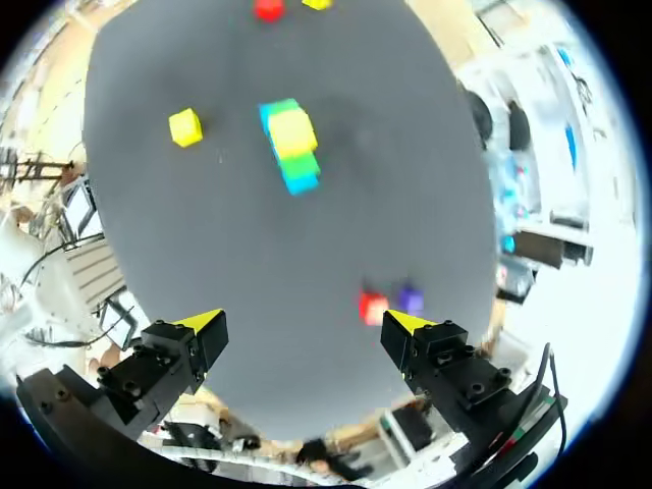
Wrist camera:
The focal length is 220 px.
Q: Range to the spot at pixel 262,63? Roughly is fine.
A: 22 cm
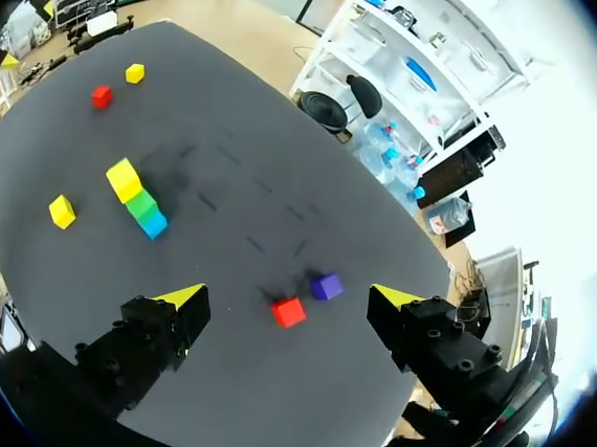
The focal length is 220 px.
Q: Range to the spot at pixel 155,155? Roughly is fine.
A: 28 cm
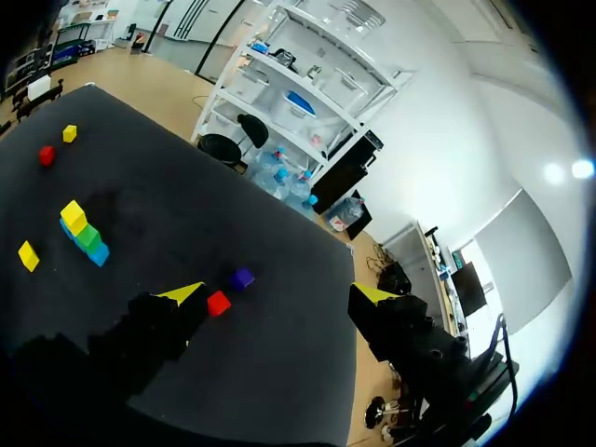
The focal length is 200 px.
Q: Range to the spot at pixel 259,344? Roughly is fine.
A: 29 cm
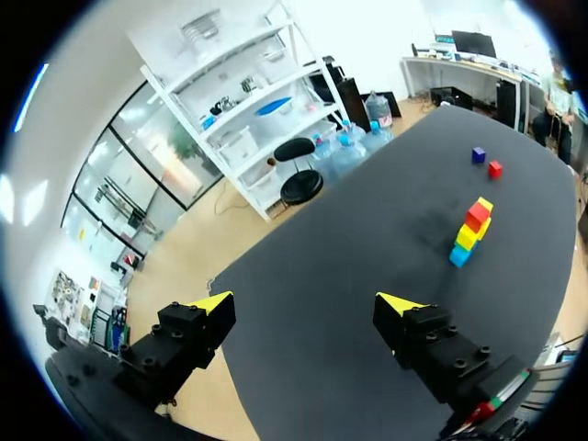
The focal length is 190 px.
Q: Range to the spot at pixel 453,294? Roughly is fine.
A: 24 cm
